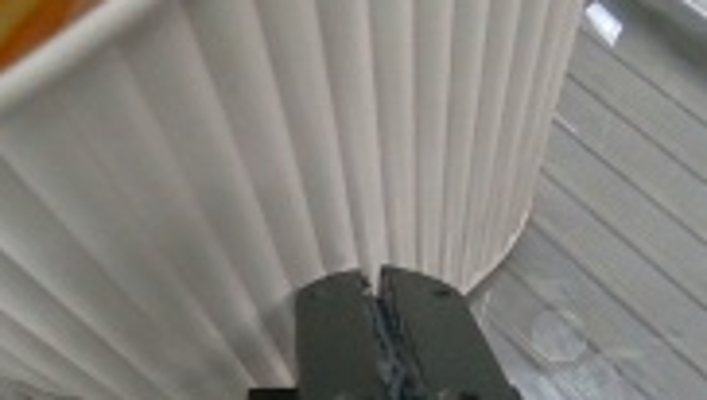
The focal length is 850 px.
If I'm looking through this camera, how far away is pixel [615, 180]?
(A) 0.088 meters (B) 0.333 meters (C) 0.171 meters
(C)
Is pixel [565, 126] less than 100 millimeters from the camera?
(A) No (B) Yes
(A)
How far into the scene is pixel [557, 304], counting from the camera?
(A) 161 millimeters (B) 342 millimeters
(A)
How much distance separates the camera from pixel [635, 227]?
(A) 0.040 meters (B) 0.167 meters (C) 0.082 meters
(B)
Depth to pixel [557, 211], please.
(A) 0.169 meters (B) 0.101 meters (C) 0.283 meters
(A)
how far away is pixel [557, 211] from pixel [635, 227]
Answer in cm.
1.5 centimeters
